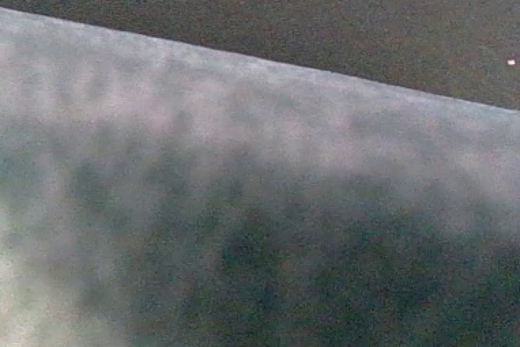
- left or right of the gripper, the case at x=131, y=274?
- Left, as far as I can tell.
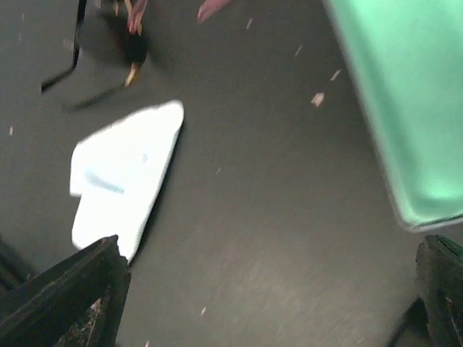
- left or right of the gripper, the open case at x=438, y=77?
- Right, as far as I can tell.
